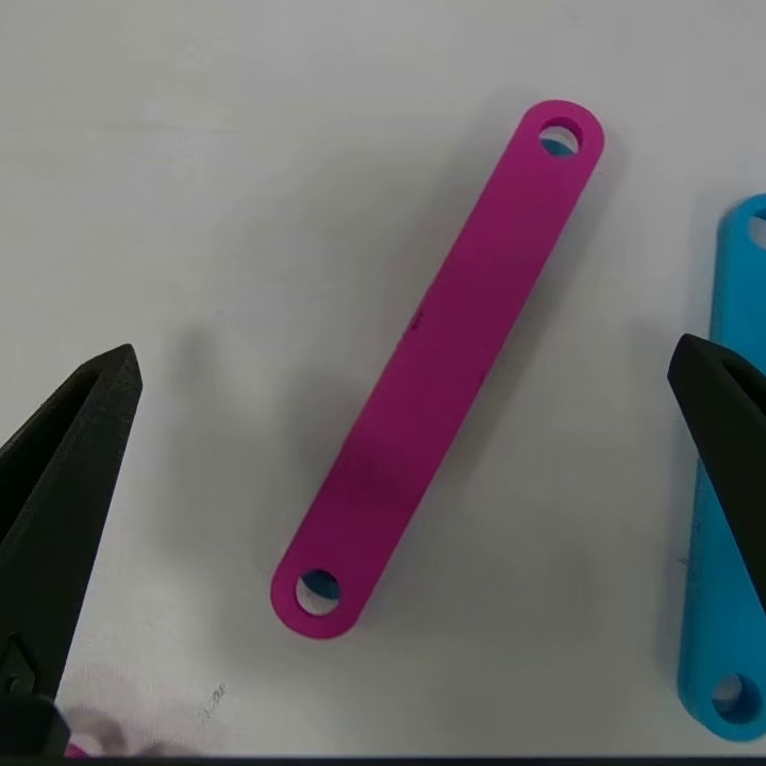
Q: How long is the pink bar from one end to the other?
A: about 5.1 inches
Q: Can I get the width of the pink bar?
A: about 0.8 inches
Q: what is distance of the pink bar to the camera
A: about 5.7 inches
